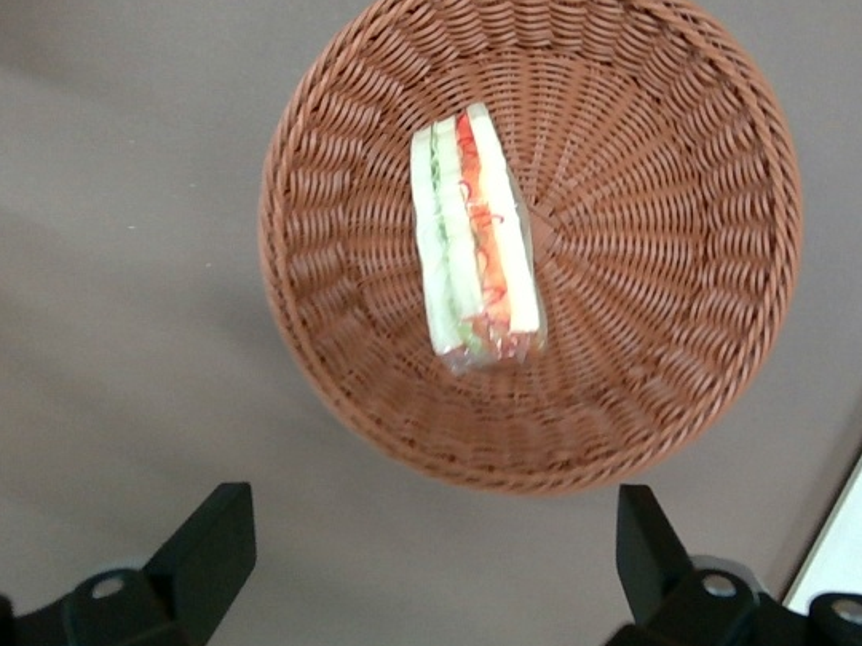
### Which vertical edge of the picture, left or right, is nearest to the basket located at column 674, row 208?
right

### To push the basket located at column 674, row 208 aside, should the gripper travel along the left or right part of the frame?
right

